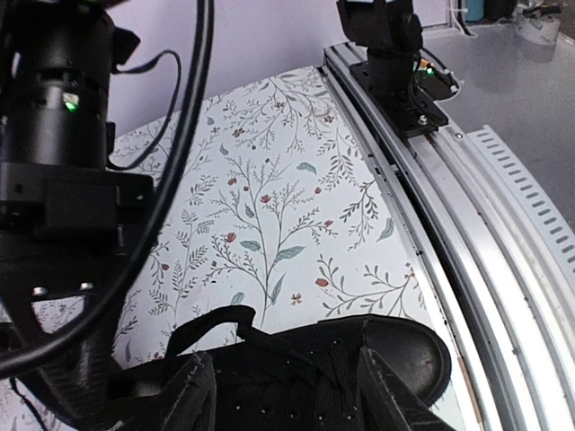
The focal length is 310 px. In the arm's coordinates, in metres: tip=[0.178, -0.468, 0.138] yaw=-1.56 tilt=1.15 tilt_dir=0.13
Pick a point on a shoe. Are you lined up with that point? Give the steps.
Shoe: pixel (286, 381)
Going straight down, the gripper lands at: (323, 388)
Offset right in the picture: about -0.021 m
Offset up in the picture: about 0.006 m
Picture right, in the arm's axes = (cos(yaw), sin(yaw)) = (cos(-1.56), sin(-1.56)) = (0.011, -1.000)
Picture up, in the arm's axes = (-sin(yaw), cos(yaw)) = (1.000, 0.011)
Move = offset right * picture right + offset up * picture up = -0.021 * (0.011, -1.000) + 0.006 * (1.000, 0.011) = (0.006, 0.021) m
Goal = tip + move = (0.178, -0.468) + (0.006, 0.021) = (0.184, -0.447) m
Distance to move = sqrt(0.006^2 + 0.021^2) = 0.022 m
Lined up (within 0.02 m)? 0.022 >= 0.02, so no
